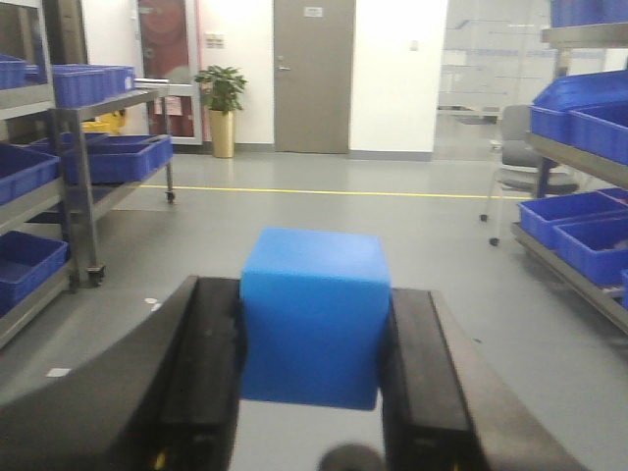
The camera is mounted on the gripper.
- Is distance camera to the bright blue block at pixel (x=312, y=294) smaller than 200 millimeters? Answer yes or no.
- yes
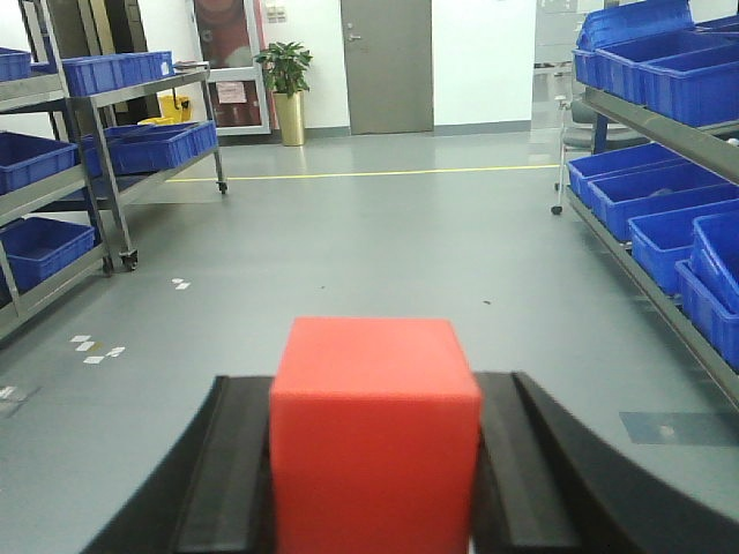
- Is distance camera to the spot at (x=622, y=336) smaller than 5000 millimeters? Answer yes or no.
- yes
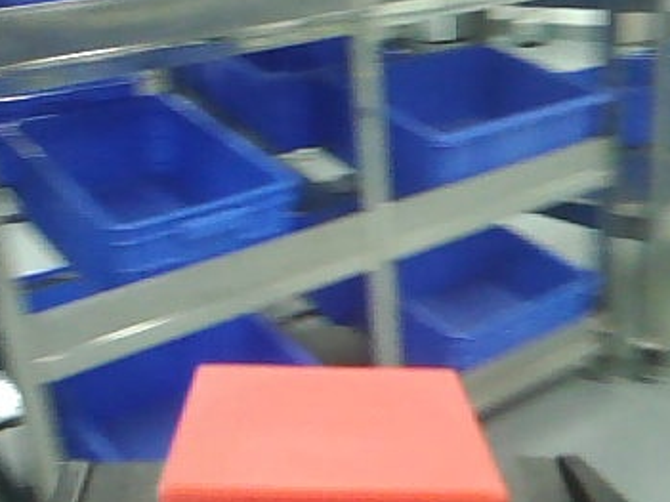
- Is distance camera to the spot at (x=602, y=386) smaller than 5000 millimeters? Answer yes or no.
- yes
